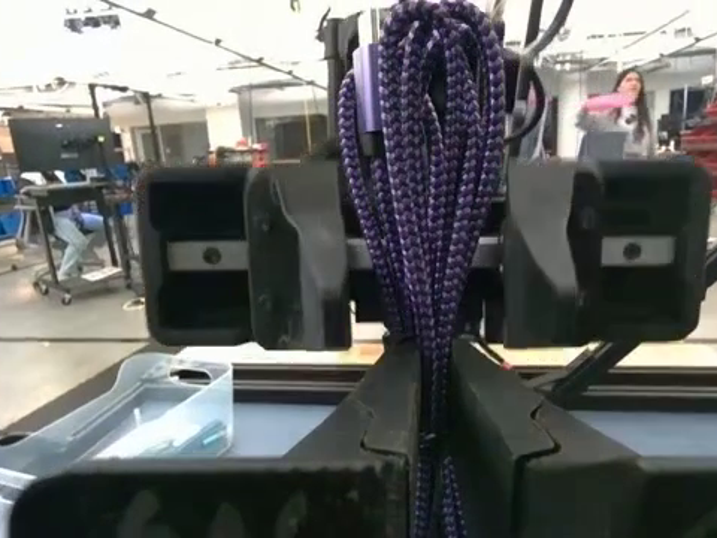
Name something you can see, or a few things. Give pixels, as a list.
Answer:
- folded dark purple braided cable (418, 195)

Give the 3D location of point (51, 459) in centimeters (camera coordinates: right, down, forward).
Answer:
(-27.9, 17.4, 45.4)

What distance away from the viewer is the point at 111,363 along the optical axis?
254.3cm

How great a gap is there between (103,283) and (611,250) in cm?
425.6

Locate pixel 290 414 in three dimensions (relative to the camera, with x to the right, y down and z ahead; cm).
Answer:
(-7.5, 16.3, 54.7)

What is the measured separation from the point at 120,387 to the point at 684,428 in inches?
23.21

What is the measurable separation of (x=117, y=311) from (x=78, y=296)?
588mm

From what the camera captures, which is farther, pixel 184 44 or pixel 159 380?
pixel 184 44

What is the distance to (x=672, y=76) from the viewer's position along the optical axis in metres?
3.978

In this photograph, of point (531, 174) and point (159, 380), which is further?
point (159, 380)

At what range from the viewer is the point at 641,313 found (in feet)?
0.475

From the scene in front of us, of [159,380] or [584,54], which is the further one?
[584,54]

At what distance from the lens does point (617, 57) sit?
4.058 metres

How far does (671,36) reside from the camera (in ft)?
12.987

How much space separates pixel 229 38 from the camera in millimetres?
4314

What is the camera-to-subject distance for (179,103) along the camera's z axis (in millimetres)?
4576

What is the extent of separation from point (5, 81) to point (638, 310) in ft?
18.076

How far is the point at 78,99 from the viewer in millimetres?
4527
